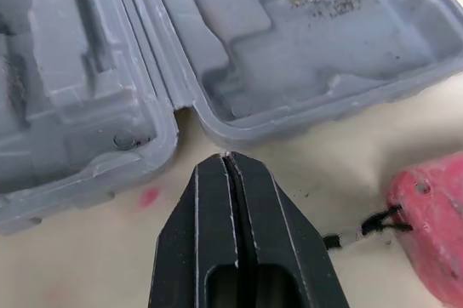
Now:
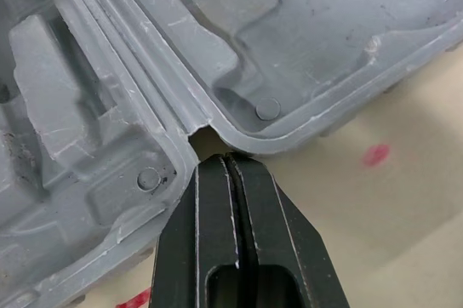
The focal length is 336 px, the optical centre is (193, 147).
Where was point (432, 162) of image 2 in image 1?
hidden
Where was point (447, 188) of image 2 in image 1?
hidden
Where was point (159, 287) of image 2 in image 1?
on the gripper
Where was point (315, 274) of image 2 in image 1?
on the gripper
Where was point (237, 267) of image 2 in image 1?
on the gripper
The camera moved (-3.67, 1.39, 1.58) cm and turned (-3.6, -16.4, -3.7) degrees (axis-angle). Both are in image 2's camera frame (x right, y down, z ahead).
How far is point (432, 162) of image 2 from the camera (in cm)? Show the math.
Same point in image 1: hidden, so can't triangulate
Estimated depth ≈ 10.9 cm
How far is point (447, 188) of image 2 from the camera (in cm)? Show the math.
Same point in image 1: hidden, so can't triangulate
Estimated depth ≈ 10.8 cm
